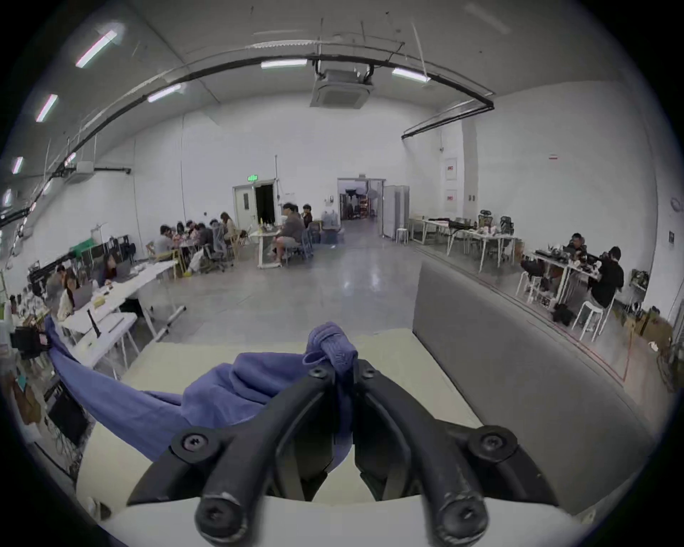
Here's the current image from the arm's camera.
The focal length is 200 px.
(1) Length of the straight line joining the surface at (380, 248) and the surface at (186, 141)? Measure in centimeters. Leave out the unit.
Solution: 758
(2) depth from camera for the surface at (186, 141)
Measure in centimeters. Leave out the unit.
Solution: 461
(3) Which is nearer to the camera, would you say: the surface at (258, 318) or the surface at (274, 259)?
Solution: surface at (258, 318)
